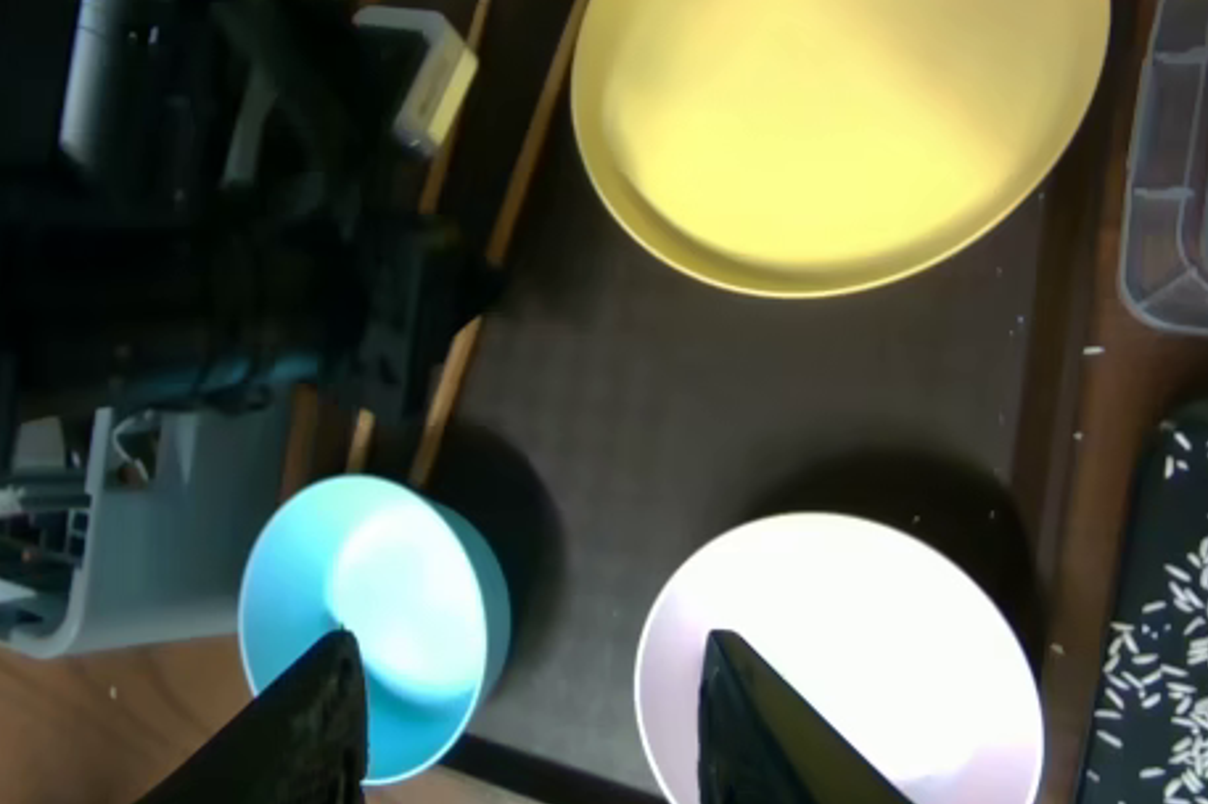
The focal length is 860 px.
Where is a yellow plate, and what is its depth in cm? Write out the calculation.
Pixel: (831, 93)
Edges: (572, 107), (1085, 107)
Apparent size = 1085 − 572 = 513 px
True size ≈ 18.0 cm
Distance from the camera = focal length × true size ÷ apparent size = 860 × 18.0 ÷ 513 = 30.2 cm
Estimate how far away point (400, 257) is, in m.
0.268
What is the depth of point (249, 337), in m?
0.249
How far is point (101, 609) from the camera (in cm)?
34.1
